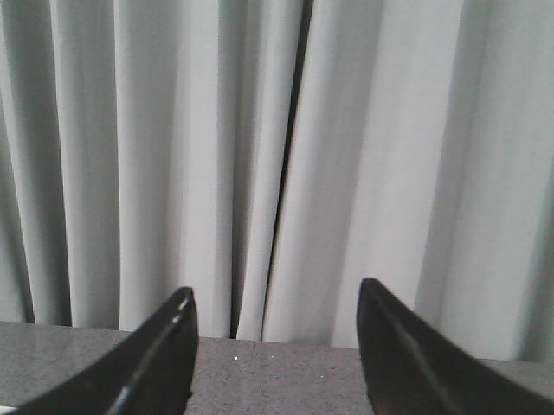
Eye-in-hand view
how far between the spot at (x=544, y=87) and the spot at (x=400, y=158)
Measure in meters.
0.214
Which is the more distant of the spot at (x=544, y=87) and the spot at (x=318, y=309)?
spot at (x=318, y=309)
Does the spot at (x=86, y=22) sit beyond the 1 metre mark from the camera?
No
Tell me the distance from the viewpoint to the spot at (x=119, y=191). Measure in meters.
0.647
